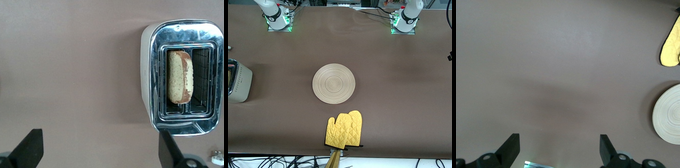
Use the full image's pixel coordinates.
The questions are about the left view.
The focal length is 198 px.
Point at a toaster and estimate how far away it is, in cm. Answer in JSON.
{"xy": [155, 87], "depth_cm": 41.2}
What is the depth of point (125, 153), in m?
0.630
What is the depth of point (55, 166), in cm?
64.1
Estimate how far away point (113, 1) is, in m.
0.552
